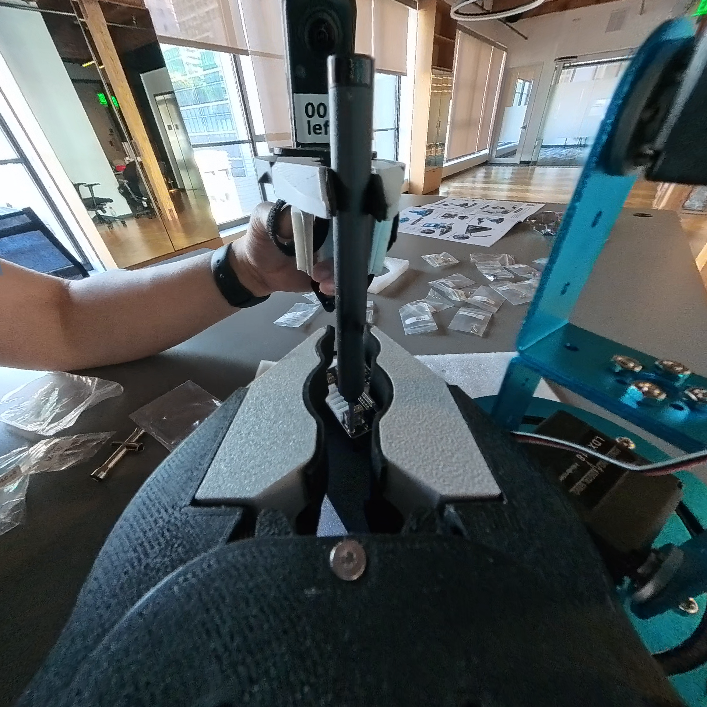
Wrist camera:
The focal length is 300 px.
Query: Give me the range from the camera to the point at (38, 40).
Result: 227.9 cm
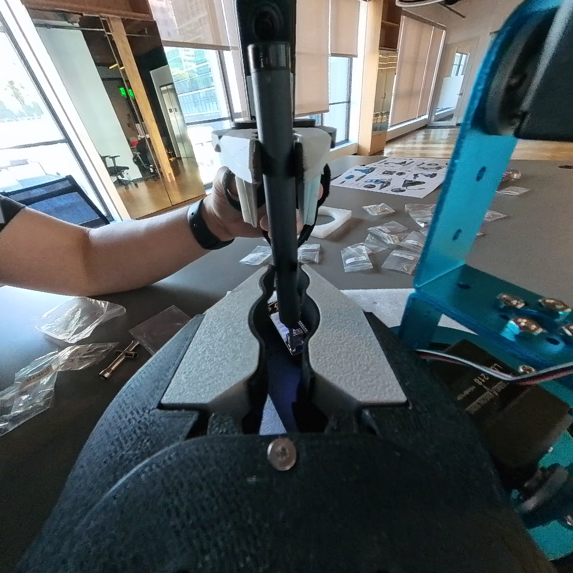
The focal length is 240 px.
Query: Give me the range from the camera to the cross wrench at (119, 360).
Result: 25.3 cm
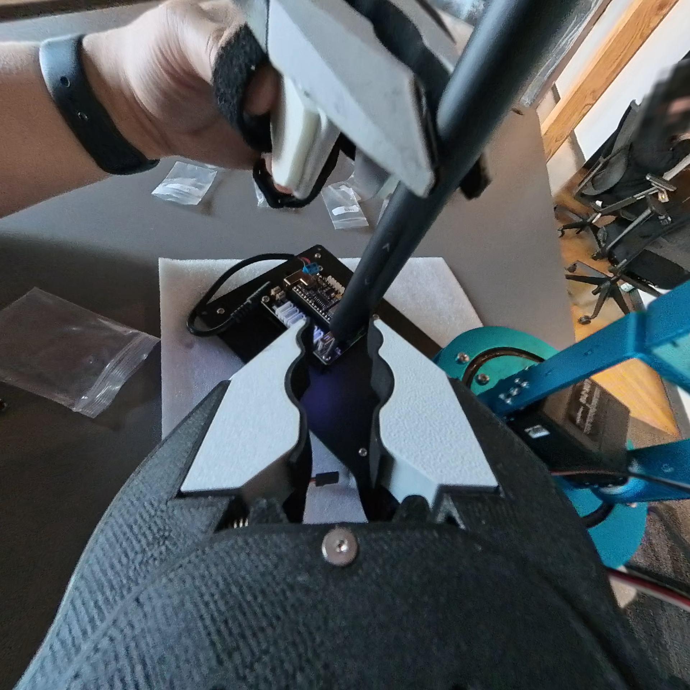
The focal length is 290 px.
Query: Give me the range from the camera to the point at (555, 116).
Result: 210.4 cm
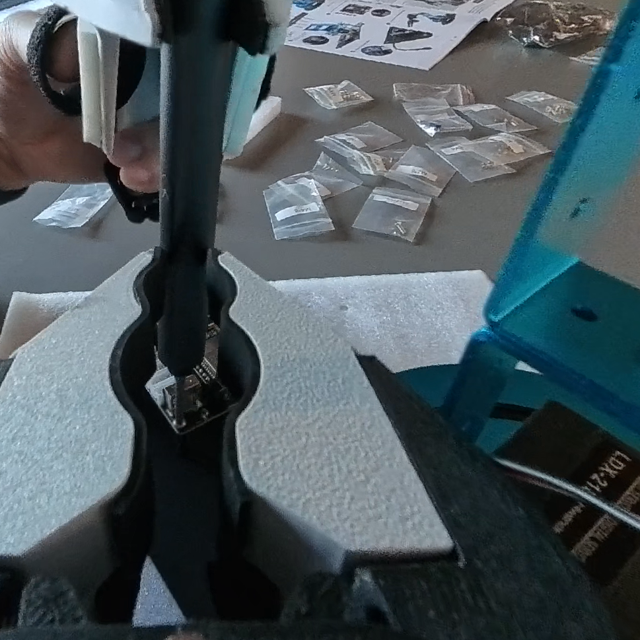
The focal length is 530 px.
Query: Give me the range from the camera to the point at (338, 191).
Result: 40.8 cm
